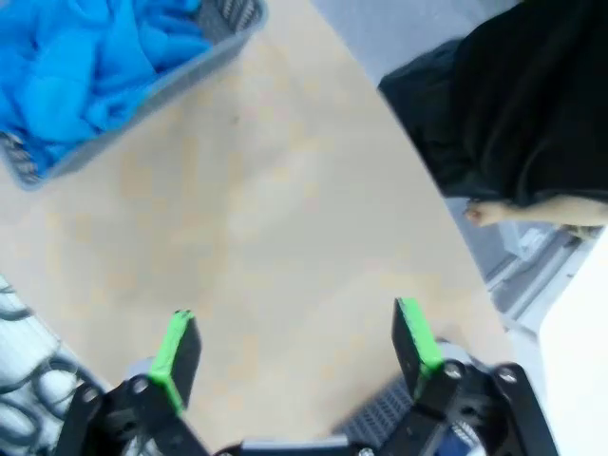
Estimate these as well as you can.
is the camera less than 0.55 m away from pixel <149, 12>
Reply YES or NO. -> YES
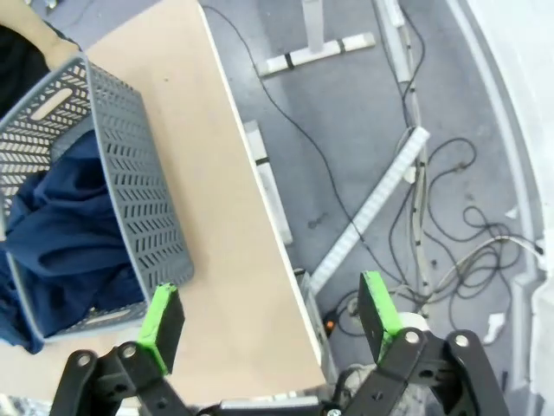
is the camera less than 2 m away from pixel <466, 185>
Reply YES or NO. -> YES
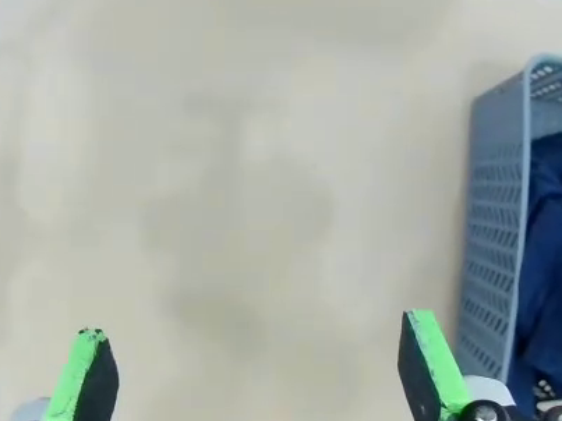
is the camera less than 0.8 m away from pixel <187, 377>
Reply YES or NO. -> YES
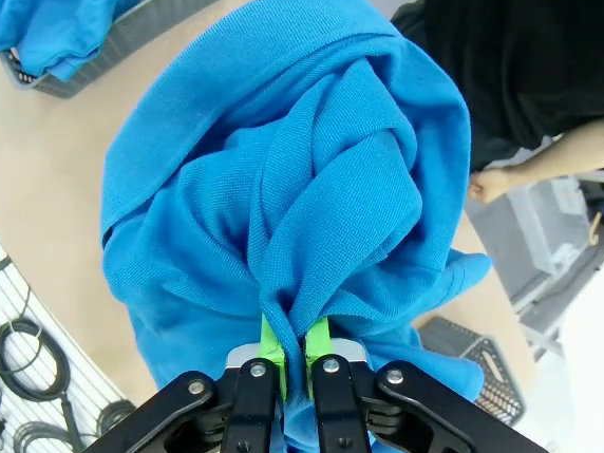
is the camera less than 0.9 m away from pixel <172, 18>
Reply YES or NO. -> YES
